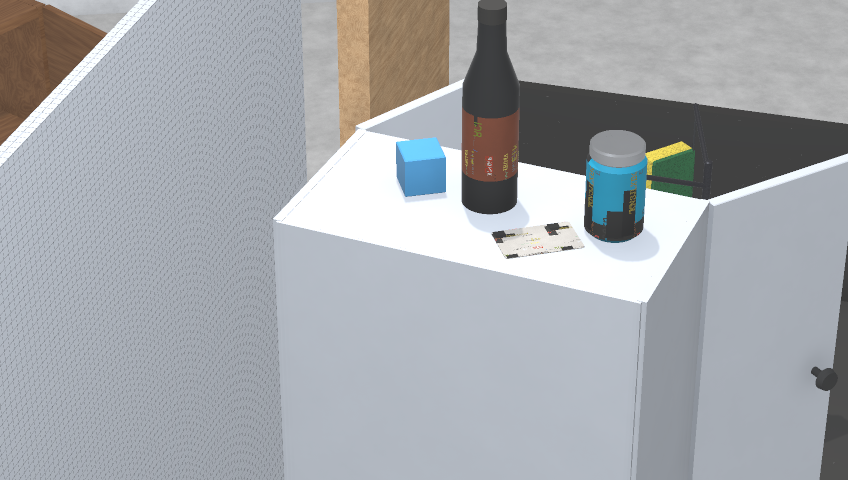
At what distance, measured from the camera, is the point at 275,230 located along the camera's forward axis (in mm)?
2272

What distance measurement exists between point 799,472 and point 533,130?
77.0 cm

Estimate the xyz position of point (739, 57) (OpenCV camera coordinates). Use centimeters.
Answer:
(81.3, -47.0, 552.5)

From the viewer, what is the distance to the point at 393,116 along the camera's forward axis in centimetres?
246.3

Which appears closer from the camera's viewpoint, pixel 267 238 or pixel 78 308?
pixel 78 308

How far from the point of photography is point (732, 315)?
238.7 cm

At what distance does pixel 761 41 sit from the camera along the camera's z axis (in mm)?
5604

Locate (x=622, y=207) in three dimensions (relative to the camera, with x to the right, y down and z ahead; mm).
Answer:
(203, -33, 2195)

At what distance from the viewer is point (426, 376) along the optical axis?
2.282m

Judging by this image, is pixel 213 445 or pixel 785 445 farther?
pixel 213 445

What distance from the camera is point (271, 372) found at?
3296mm

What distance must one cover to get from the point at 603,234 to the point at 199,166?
810 mm

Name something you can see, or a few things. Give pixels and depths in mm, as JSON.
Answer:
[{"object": "jar", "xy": [615, 186], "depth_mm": 2182}, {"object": "block", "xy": [421, 167], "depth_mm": 2289}]

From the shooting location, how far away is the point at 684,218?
2266mm

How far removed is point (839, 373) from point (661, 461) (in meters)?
0.721

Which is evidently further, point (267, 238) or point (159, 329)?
point (267, 238)

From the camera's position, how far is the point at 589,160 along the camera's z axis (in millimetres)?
2195

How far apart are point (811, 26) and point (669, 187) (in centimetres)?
291.3
